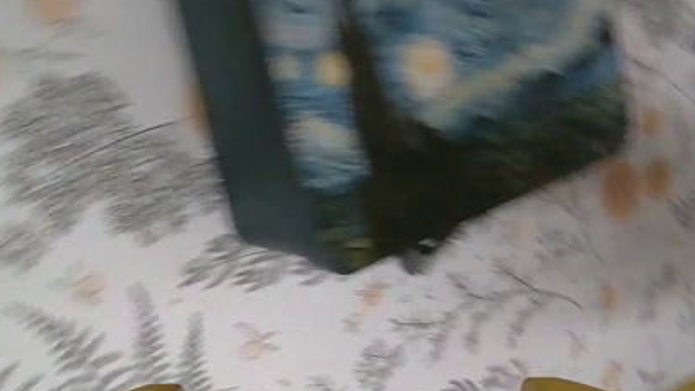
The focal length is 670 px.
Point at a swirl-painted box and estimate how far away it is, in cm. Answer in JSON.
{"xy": [402, 41], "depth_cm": 23.0}
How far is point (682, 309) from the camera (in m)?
0.45
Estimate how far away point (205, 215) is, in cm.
27.0
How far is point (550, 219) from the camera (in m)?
0.38
